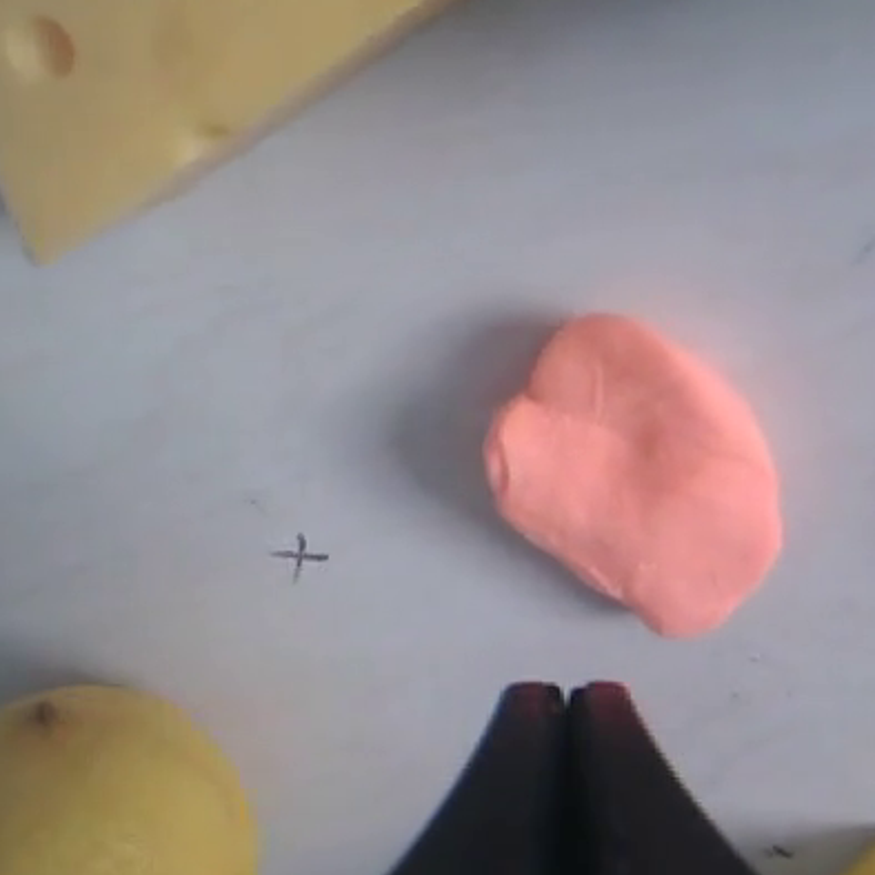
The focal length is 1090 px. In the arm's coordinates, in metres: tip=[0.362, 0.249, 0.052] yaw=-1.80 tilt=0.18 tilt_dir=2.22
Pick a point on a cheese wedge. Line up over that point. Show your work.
Cheese wedge: pixel (112, 83)
Where the gripper would land: (603, 515)
Error right in the picture ≈ -0.063 m
Error up in the picture ≈ 0.062 m
Picture right, in the arm's axes = (cos(yaw), sin(yaw)) = (cos(-1.80), sin(-1.80)) = (-0.227, -0.974)
Picture up, in the arm's axes = (-sin(yaw), cos(yaw)) = (0.974, -0.227)
Move = error right * picture right + error up * picture up = -0.063 * (-0.227, -0.974) + 0.062 * (0.974, -0.227) = (0.075, 0.047) m
Target = tip + move = (0.362, 0.249) + (0.075, 0.047) = (0.437, 0.296) m
Distance to move = sqrt(0.075^2 + 0.047^2) = 0.089 m
Lined up already (within 0.02 m)? 0.089 >= 0.02, so no
